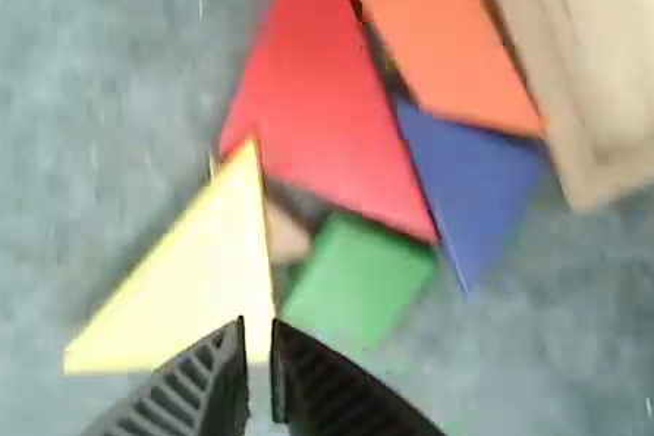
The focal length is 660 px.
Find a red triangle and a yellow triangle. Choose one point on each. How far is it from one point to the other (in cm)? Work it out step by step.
Red triangle: pixel (310, 99), depth ≈ 18.8 cm
Yellow triangle: pixel (206, 278), depth ≈ 20.4 cm
Offset in the image plane ≈ 6.1 cm
Depth offset = 20.4 - 18.8 = 1.6 cm
Total distance = sqrt(offset in the image plane^2 + depth offset^2) = sqrt(6.1^2 + 1.6^2) = 6.3 cm
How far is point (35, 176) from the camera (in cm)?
20.0
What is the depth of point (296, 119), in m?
0.190
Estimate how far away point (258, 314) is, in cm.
20.8
